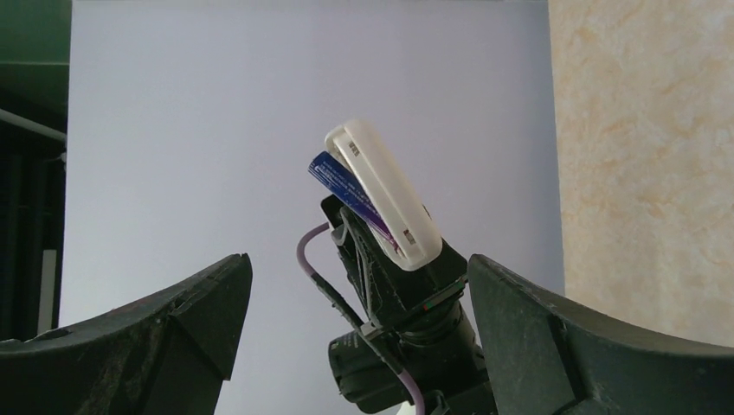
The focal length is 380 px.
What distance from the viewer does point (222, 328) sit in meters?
0.117

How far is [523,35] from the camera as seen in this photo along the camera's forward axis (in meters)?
0.754

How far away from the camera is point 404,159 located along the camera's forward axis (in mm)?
730

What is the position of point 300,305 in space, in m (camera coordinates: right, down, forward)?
(-0.125, 0.180, 0.704)

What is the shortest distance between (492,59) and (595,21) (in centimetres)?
20.9

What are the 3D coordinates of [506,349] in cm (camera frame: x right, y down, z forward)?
(4.1, 4.1, 10.9)

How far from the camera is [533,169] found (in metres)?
0.731

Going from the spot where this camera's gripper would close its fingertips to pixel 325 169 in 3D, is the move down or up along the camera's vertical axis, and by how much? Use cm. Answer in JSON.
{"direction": "up", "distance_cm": 3.4}

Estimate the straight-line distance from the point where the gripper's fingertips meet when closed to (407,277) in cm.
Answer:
8.8

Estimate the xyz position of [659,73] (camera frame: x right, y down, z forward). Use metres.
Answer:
(0.354, -0.165, 0.448)

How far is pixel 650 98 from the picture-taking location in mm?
460

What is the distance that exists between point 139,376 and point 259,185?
2.201 feet

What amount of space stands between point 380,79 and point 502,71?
0.808 ft

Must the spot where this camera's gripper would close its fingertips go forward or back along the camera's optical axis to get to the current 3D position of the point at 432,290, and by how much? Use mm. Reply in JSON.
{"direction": "forward", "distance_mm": 82}

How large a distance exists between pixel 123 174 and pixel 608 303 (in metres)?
0.871

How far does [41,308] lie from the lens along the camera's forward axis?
2.011 meters

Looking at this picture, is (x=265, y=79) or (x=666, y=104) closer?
(x=666, y=104)

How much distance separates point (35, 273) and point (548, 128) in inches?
99.86

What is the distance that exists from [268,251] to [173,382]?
2.100 ft

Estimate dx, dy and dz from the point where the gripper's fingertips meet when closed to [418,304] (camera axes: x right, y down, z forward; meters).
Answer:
(0.036, 0.038, 0.083)

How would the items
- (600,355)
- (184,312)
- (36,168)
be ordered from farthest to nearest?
1. (36,168)
2. (184,312)
3. (600,355)

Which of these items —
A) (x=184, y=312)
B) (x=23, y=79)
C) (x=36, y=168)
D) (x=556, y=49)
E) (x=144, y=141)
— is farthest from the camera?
(x=36, y=168)

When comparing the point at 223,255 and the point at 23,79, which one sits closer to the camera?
the point at 223,255

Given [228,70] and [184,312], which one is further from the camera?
[228,70]

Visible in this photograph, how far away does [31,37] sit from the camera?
46.47 inches

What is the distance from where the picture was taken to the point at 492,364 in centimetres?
12.1

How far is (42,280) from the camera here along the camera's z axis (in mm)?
2030
